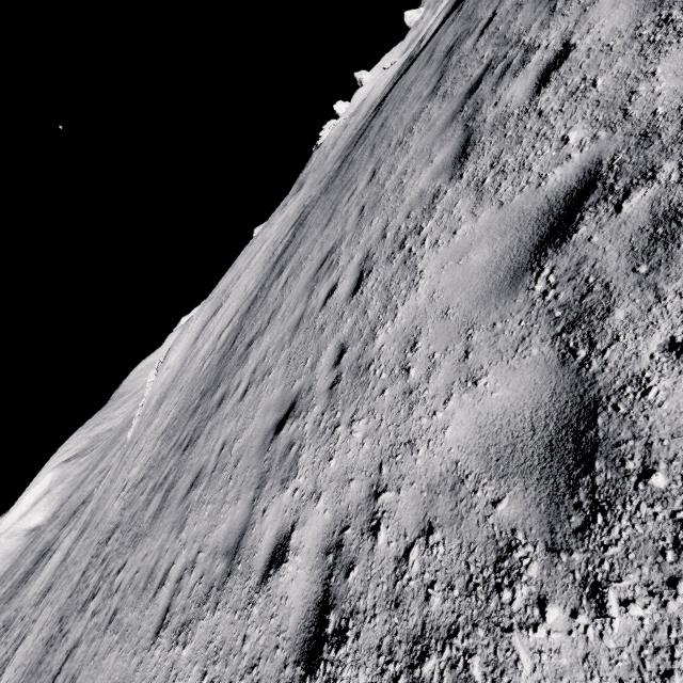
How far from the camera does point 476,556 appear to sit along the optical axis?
187 cm

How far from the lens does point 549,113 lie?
10.9ft

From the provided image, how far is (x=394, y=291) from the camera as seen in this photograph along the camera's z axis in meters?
4.15

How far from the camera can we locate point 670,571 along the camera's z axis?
1279 millimetres

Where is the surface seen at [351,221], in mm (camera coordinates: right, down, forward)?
(226, -2677, 7613)

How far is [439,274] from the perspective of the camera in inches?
139

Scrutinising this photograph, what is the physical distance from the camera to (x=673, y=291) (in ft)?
5.63

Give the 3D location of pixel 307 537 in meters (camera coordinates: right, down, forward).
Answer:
(-0.31, 1.83, 3.19)

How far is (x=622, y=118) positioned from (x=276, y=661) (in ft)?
16.3

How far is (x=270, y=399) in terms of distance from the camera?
20.0 ft

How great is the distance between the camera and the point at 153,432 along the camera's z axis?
71.2 feet

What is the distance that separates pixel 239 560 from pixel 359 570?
2.25 metres

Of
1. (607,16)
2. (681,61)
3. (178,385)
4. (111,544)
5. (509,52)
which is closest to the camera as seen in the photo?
(681,61)

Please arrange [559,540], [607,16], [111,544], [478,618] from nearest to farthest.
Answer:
[559,540], [478,618], [607,16], [111,544]

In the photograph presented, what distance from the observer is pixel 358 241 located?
21.0 feet

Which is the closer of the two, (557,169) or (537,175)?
(557,169)

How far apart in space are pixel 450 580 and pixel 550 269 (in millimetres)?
2097

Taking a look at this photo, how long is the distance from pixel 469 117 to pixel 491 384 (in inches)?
173

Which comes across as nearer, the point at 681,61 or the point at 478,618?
the point at 478,618

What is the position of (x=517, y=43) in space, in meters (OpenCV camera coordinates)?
(2.47, -4.19, 4.80)

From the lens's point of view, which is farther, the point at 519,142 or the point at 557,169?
the point at 519,142

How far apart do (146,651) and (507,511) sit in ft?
20.1

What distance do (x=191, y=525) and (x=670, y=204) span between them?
7.55m
